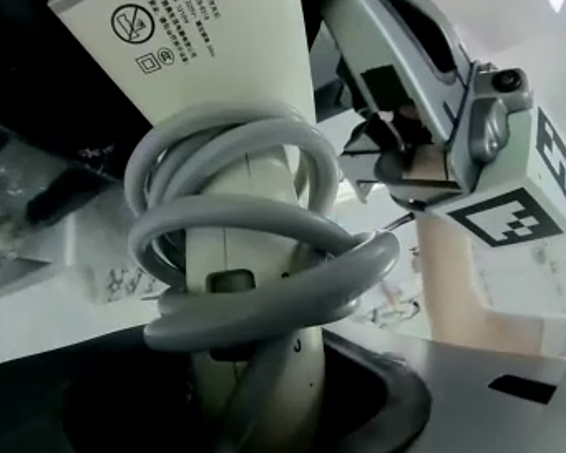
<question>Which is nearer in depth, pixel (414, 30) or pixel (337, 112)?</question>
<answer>Looks like pixel (414, 30).</answer>
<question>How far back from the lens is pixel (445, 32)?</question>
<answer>Close to 11 centimeters.</answer>
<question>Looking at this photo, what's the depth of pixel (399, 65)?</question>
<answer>9 centimeters, roughly.</answer>
